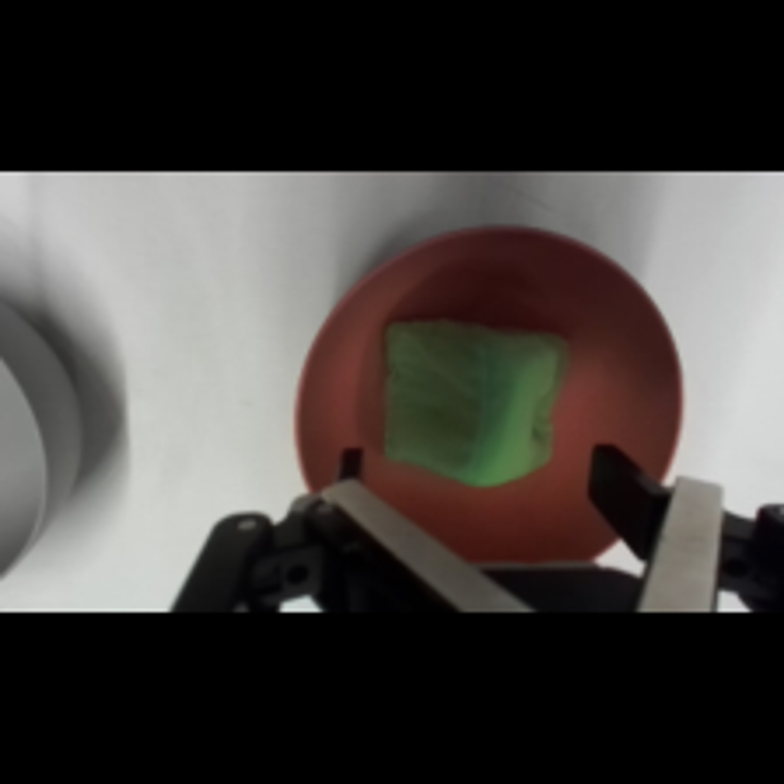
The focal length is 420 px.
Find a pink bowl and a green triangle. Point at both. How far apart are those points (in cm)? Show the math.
Pink bowl: pixel (621, 341), depth ≈ 20.4 cm
Green triangle: pixel (470, 400), depth ≈ 21.1 cm
Difference in the image plane ≈ 7.7 cm
Depth difference = 21.1 - 20.4 = 0.7 cm
Straight-line distance = sqrt(difference in the image plane^2 + depth difference^2) = sqrt(7.7^2 + 0.7^2) = 7.7 cm
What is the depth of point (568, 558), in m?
0.22
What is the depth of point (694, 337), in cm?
24.5
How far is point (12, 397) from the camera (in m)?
0.24
